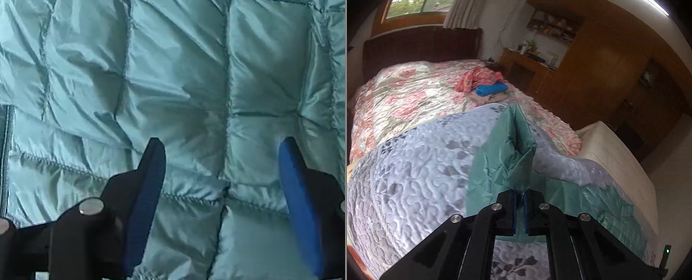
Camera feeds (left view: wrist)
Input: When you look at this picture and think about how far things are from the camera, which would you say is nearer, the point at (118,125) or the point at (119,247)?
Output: the point at (119,247)
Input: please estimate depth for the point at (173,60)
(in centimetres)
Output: 15.0 cm
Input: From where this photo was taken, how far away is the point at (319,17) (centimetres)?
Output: 12.3 cm
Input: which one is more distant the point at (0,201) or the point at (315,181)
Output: the point at (0,201)
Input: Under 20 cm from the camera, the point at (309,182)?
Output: yes
